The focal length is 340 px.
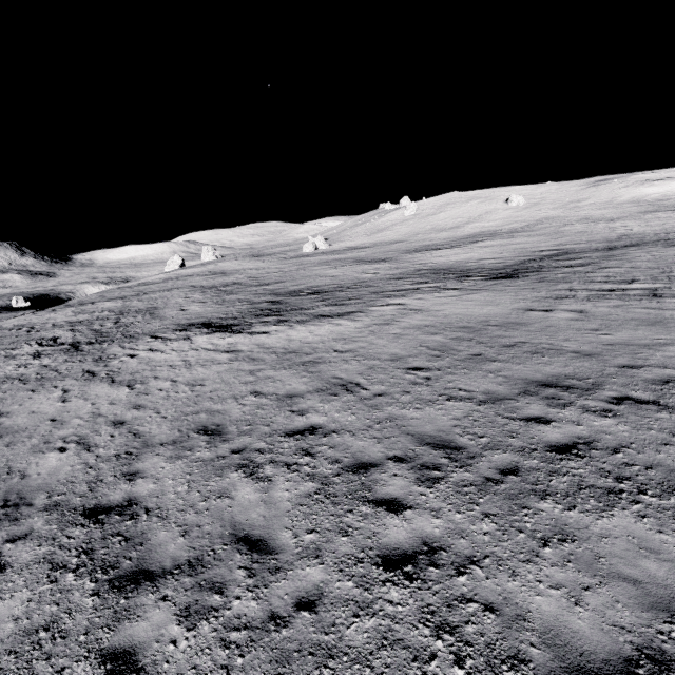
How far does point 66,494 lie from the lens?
730cm

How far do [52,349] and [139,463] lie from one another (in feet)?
58.7

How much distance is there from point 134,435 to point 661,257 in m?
32.0

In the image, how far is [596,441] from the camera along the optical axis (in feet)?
22.0

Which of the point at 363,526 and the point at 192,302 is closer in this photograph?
the point at 363,526

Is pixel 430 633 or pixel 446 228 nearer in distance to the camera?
pixel 430 633

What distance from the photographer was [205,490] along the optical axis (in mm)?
6832

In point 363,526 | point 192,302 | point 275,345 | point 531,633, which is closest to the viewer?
point 531,633

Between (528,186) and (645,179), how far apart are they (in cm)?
2247

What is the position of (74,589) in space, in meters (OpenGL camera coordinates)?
(-4.00, -3.82, -5.12)

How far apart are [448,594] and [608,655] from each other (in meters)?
1.63

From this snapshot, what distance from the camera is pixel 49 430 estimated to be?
33.8 feet

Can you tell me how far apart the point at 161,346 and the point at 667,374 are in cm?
2027

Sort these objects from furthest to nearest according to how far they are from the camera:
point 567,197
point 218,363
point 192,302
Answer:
1. point 567,197
2. point 192,302
3. point 218,363

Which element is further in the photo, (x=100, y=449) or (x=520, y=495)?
(x=100, y=449)

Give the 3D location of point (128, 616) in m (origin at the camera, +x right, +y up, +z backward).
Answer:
(-2.87, -3.82, -4.62)

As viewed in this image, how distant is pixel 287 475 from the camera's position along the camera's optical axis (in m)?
6.97

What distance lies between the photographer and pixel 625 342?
10.9m

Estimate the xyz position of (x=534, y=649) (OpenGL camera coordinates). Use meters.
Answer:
(2.16, -3.42, -3.71)

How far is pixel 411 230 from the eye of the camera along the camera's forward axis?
72.6 m

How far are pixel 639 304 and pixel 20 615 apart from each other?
20.5 metres

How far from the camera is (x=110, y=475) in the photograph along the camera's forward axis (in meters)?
7.76

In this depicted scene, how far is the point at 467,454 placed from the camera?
6.85 meters
